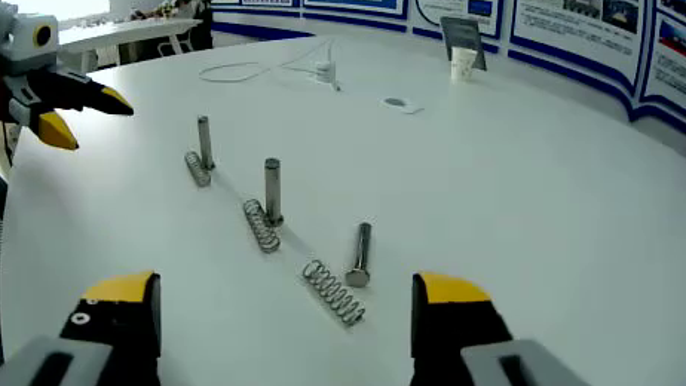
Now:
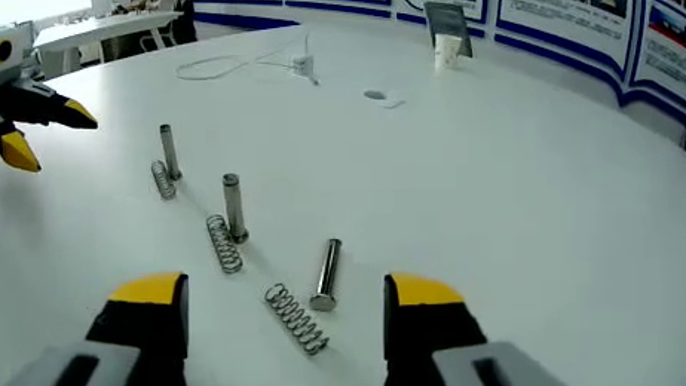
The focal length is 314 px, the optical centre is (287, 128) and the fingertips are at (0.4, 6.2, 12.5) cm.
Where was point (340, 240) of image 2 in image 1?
[370, 224]
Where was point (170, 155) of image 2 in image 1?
[205, 146]
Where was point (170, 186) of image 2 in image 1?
[205, 174]
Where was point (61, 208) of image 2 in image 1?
[92, 193]
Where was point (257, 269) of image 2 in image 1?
[293, 249]
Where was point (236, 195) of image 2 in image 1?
[275, 180]
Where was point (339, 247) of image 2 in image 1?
[370, 230]
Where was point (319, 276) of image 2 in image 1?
[353, 255]
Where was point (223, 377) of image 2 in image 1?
[258, 350]
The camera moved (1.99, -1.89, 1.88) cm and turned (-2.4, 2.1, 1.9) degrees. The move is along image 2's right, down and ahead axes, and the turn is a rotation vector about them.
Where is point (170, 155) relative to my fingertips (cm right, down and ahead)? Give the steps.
In image 1: (205, 146)
Lens distortion: too large to triangulate
Depth ≈ 29.4 cm
Right of the camera ≈ -11.6 cm
Down from the camera ≈ 2.7 cm
Offset = (right, down, depth) - fingertips = (-11.6, 2.7, 29.4) - (0.4, 6.2, 12.5) = (-12.0, -3.5, 16.9) cm
Is that point where the fingertips would close? no
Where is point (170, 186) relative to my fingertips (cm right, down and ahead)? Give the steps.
In image 1: (205, 174)
Lens distortion: too large to triangulate
Depth ≈ 28.4 cm
Right of the camera ≈ -11.3 cm
Down from the camera ≈ 5.6 cm
Offset = (right, down, depth) - fingertips = (-11.3, 5.6, 28.4) - (0.4, 6.2, 12.5) = (-11.7, -0.6, 15.9) cm
Is that point where the fingertips would close? no
